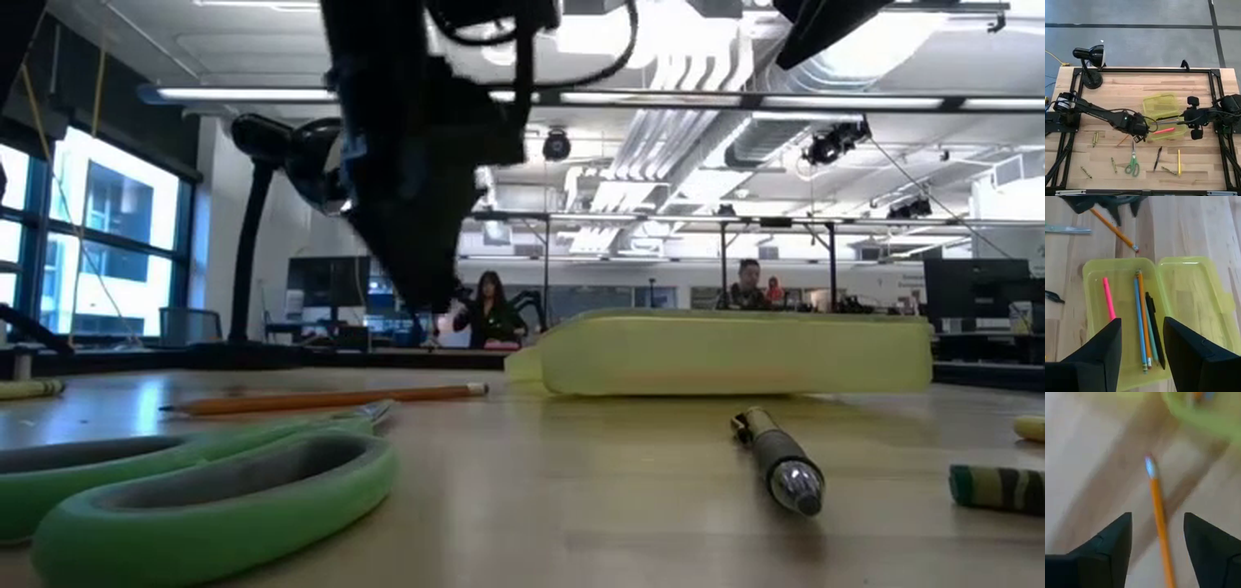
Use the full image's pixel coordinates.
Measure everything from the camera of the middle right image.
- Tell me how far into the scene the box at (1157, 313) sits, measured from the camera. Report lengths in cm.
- Depth: 34.4 cm.
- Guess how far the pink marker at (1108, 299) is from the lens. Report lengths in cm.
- I'd estimate 31.9 cm.
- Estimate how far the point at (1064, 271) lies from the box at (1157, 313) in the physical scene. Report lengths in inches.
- ~7.8 in
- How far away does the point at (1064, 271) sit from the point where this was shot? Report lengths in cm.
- The depth is 32.9 cm.
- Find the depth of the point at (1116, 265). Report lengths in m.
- Somewhere near 0.359 m.
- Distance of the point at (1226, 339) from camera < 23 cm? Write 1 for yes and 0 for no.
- 0
